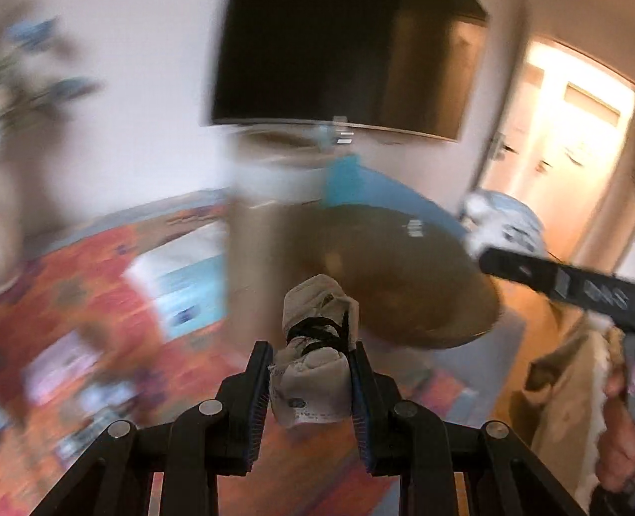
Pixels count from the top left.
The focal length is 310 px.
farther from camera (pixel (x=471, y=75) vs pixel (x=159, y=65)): Pixel (x=471, y=75)
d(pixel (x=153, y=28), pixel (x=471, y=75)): 96 centimetres
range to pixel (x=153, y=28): 31 centimetres
